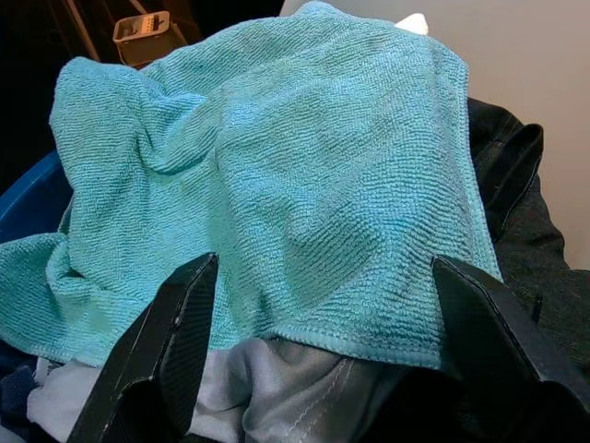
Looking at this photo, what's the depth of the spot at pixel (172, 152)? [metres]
0.220 metres
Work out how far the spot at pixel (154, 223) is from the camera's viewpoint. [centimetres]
21.8 centimetres
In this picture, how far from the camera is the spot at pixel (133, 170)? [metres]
0.221 metres
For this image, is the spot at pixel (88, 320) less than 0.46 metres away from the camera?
Yes
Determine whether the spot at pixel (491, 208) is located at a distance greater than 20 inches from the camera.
No
